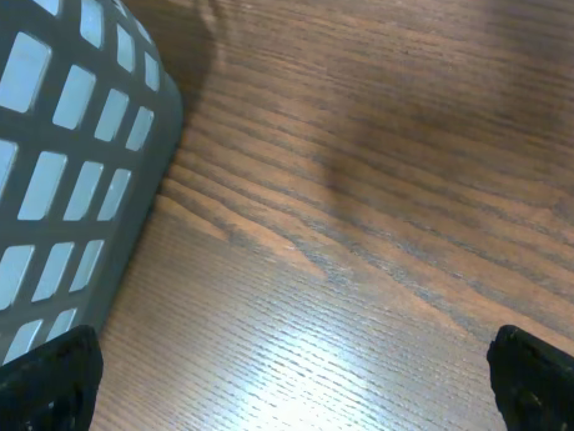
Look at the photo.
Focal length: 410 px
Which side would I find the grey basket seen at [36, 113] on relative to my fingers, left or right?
left

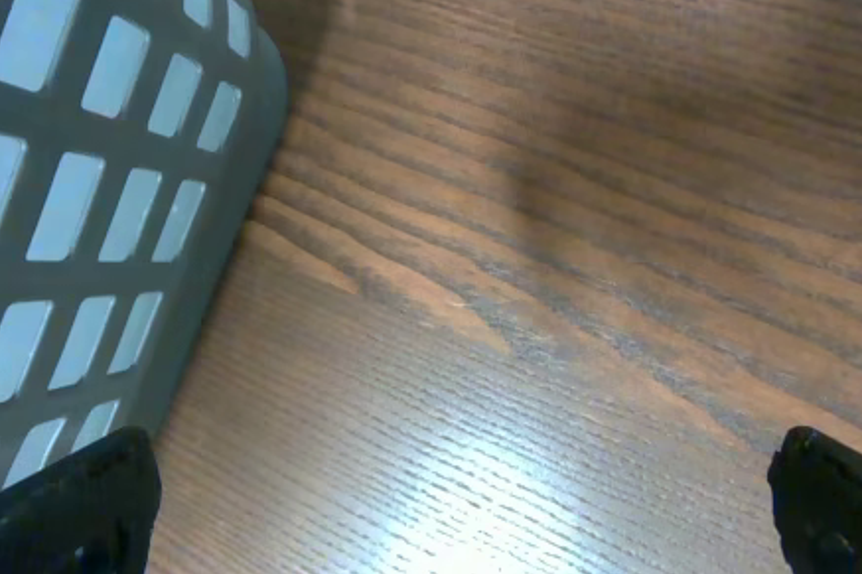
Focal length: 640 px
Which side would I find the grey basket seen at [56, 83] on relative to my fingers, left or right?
left

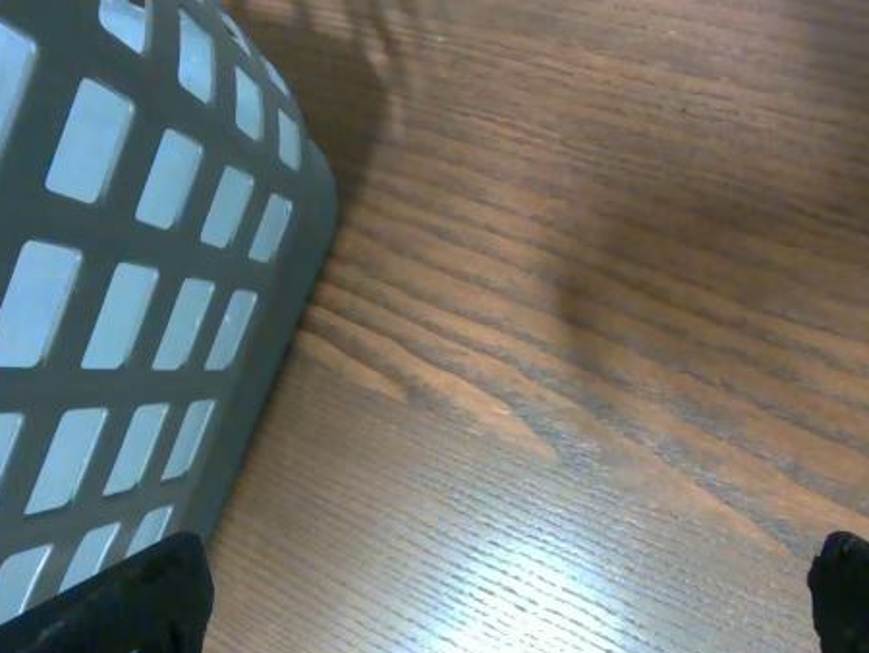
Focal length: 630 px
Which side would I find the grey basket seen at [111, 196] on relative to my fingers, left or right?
left

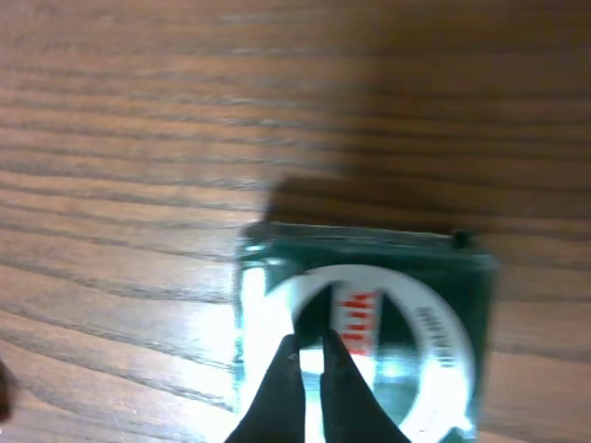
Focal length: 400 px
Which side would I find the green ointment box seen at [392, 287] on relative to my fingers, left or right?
right

